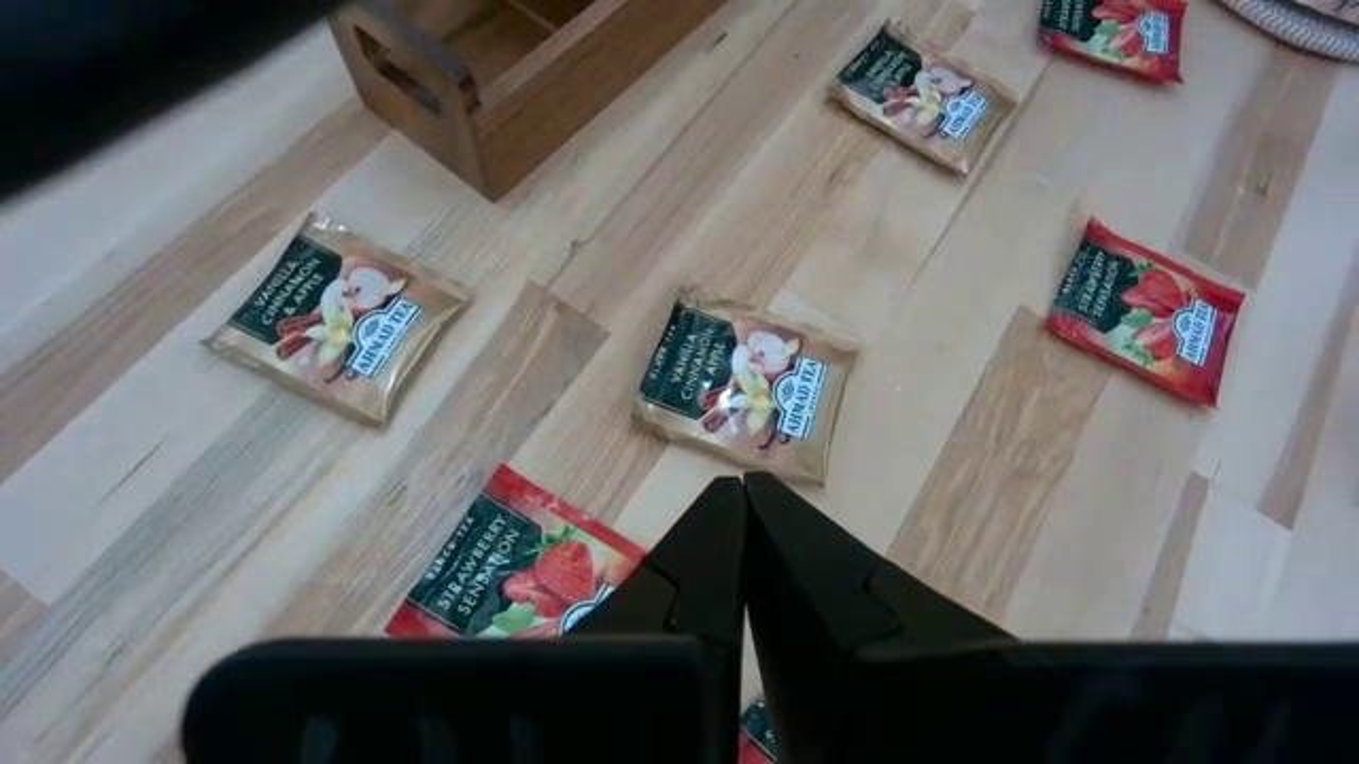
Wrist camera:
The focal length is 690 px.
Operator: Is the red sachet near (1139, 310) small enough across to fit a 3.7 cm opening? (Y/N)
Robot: N.
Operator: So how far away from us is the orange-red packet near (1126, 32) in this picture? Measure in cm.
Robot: 35 cm.
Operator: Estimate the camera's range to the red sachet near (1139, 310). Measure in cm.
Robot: 29 cm.
